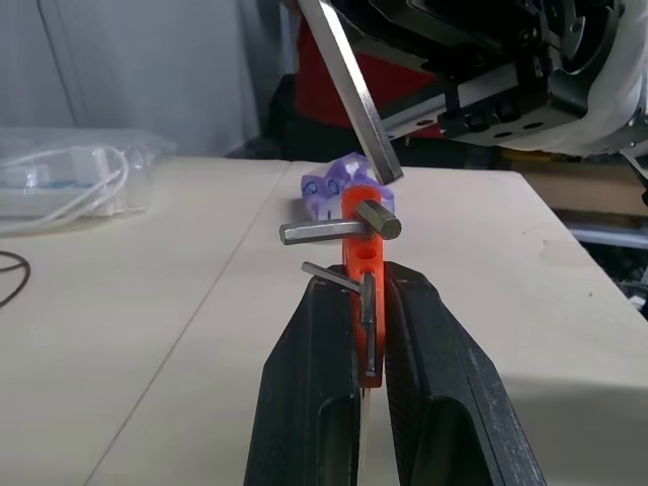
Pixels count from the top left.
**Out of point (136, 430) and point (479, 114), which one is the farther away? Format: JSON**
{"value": "point (136, 430)"}

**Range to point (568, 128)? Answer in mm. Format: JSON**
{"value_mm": 150}

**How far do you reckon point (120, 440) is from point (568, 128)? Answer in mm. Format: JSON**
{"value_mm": 284}

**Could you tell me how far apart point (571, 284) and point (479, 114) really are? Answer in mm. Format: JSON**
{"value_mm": 336}

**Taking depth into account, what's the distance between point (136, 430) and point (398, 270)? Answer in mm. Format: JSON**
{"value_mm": 232}

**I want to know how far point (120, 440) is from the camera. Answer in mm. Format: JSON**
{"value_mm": 239}

